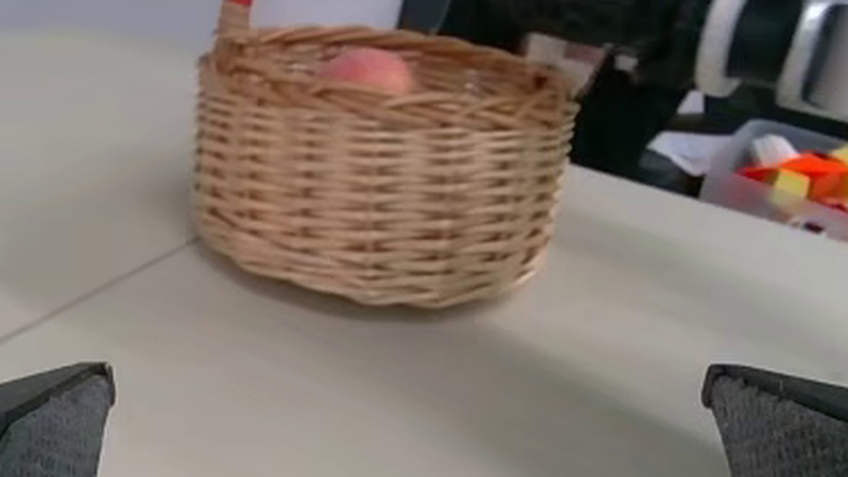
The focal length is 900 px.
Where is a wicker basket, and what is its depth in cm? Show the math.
Pixel: (358, 193)
Opposite edges: (222, 18), (570, 90)
Size in pixels = sqrt((570 - 222)^2 + (90 - 18)^2) = 355 px
Actual size ≈ 17.0 cm
Distance = focal length * actual size / size in pixels = 900 * 17.0 / 355 = 43.1 cm
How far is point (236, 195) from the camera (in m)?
0.424
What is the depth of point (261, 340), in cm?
39.5
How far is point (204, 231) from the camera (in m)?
0.455
